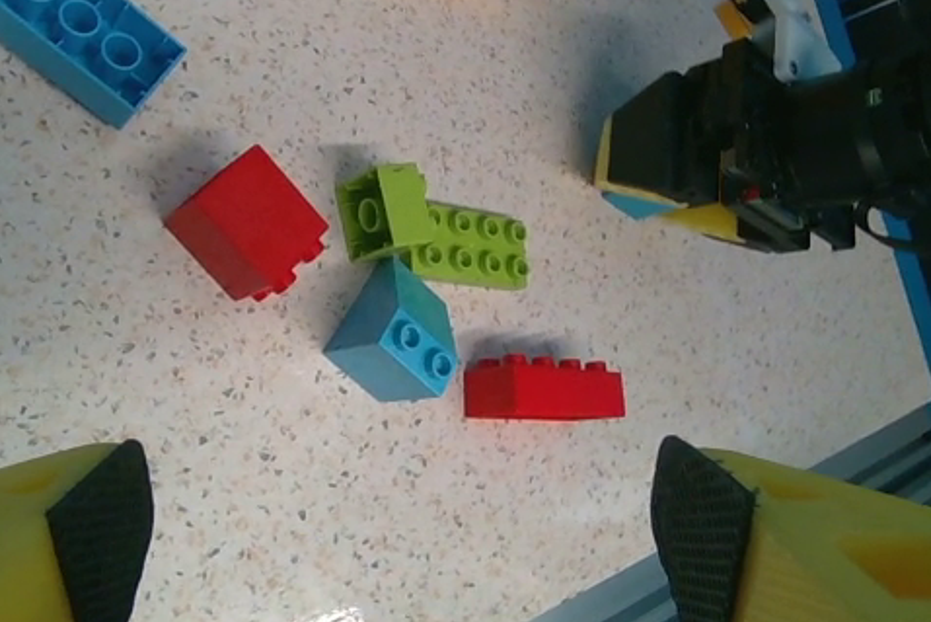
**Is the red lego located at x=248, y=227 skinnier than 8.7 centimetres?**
Yes

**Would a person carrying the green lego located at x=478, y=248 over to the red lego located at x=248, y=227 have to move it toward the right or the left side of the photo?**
Left

